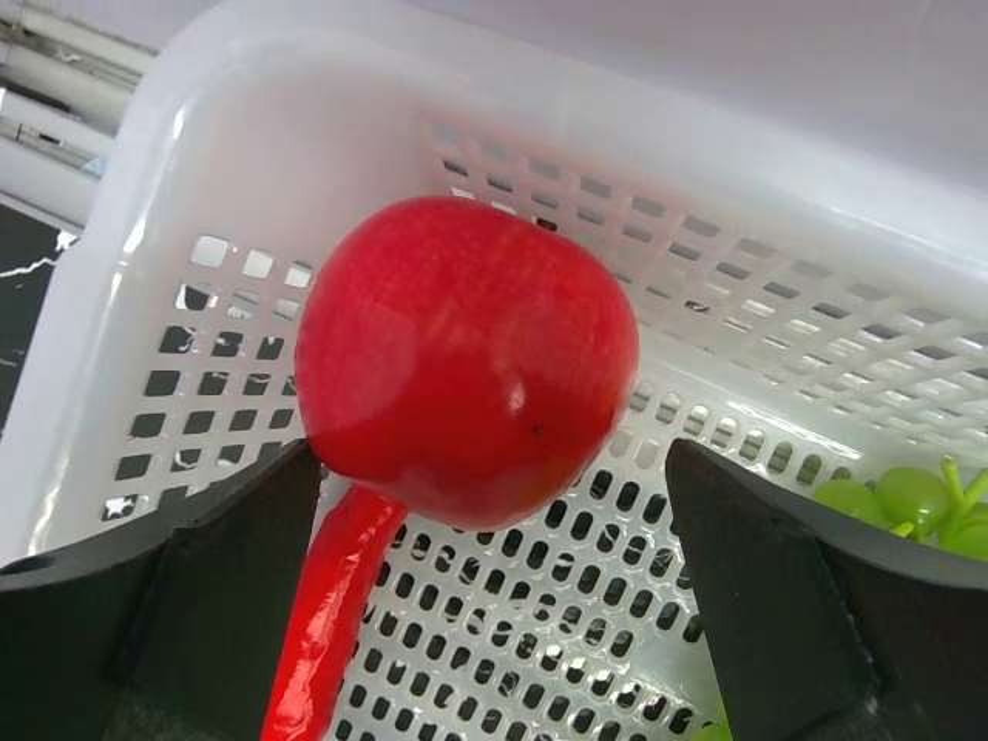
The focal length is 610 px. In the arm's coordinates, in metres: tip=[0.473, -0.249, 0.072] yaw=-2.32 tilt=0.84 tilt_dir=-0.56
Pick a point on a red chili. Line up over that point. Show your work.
Red chili: at (348, 548)
Where the gripper would land: (492, 455)
Error right in the image ≈ -0.050 m
Error up in the image ≈ -0.034 m
Image right, in the arm's axes = (cos(yaw), sin(yaw)) = (cos(-2.32), sin(-2.32)) = (-0.681, -0.732)
Image up, in the arm's axes = (-sin(yaw), cos(yaw)) = (0.732, -0.681)
Move = error right · image right + error up · image up = -0.050 · (-0.681, -0.732) + (-0.034) · (0.732, -0.681) = (0.009, 0.060) m
New position = tip + move = (0.473, -0.249) + (0.009, 0.060) = (0.482, -0.189) m
Distance to move = √(0.009² + 0.060²) = 0.061 m
Lined up already (within 0.02 m)? 0.061 ≥ 0.02, so no
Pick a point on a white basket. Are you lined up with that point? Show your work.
White basket: at (805, 274)
Where the gripper would land: (492, 455)
Error right in the image ≈ 0.064 m
Error up in the image ≈ 0.039 m
Image right, in the arm's axes = (cos(yaw), sin(yaw)) = (cos(-2.32), sin(-2.32)) = (-0.681, -0.732)
Image up, in the arm's axes = (-sin(yaw), cos(yaw)) = (0.732, -0.681)
Move = error right · image right + error up · image up = 0.064 · (-0.681, -0.732) + 0.039 · (0.732, -0.681) = (-0.015, -0.073) m
New position = tip + move = (0.473, -0.249) + (-0.015, -0.073) = (0.458, -0.322) m
Distance to move = √((-0.015)² + (-0.073)²) = 0.075 m
Lined up (within 0.02 m)? 0.075 ≥ 0.02, so no
